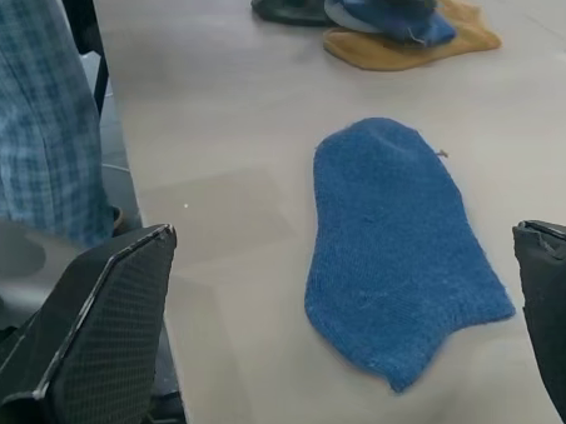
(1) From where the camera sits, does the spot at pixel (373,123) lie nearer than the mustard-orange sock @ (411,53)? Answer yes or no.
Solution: yes
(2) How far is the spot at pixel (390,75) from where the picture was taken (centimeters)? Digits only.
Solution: 35.0
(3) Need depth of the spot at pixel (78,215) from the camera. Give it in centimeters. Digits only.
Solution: 87.1
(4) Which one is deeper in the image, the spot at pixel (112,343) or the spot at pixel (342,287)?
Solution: spot at pixel (342,287)
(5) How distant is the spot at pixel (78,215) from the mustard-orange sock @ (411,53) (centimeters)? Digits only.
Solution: 69.4
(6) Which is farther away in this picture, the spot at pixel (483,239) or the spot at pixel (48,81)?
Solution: spot at pixel (48,81)
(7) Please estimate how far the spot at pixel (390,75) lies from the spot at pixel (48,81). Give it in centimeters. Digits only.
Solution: 59.4
